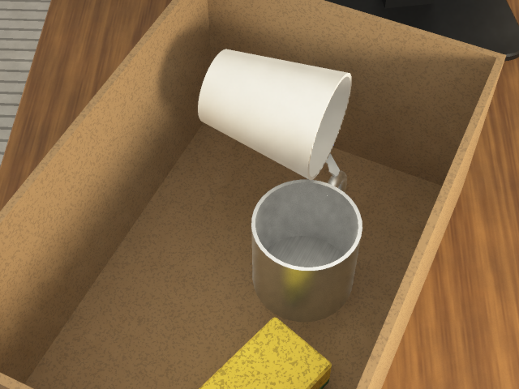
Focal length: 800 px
The estimated depth of the cup at (276, 107) from the camera is 59.8cm.
The spot at (261, 60) sits 62.3cm from the camera.
The spot at (422, 18) lies at roughly 86.8cm from the camera.
In camera coordinates, the mug at (305, 240) has a depth of 70.2cm.
From where the picture was taken, the spot at (386, 131) is about 71.9cm away.
